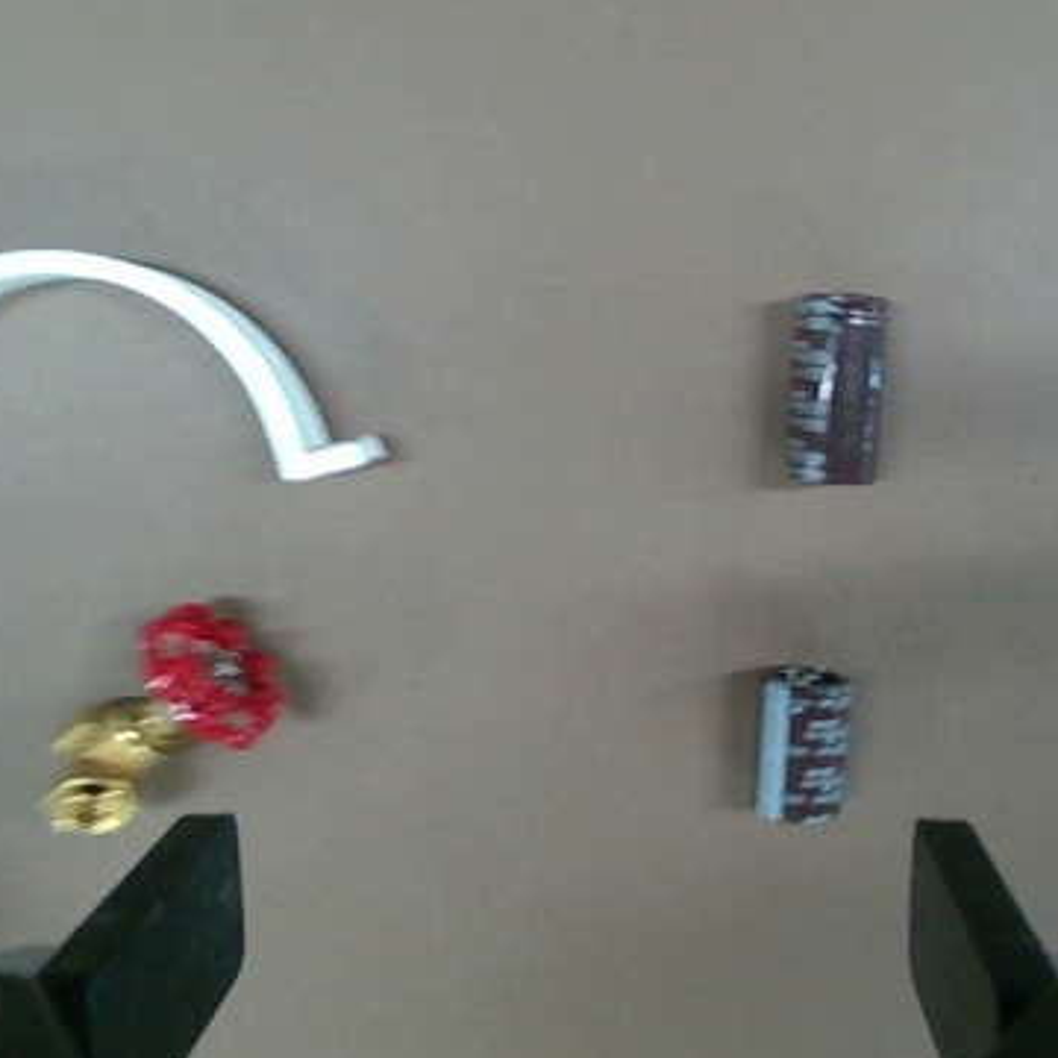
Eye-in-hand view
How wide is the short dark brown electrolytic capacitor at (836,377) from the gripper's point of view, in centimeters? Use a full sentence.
To grasp the short dark brown electrolytic capacitor at (836,377), the gripper must open about 3 centimeters.
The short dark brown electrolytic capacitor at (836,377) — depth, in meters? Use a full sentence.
Seen from the camera, the short dark brown electrolytic capacitor at (836,377) lies at a depth of 0.36 meters.
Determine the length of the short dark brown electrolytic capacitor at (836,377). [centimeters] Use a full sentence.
The actual length of the short dark brown electrolytic capacitor at (836,377) is close to 6 centimeters.
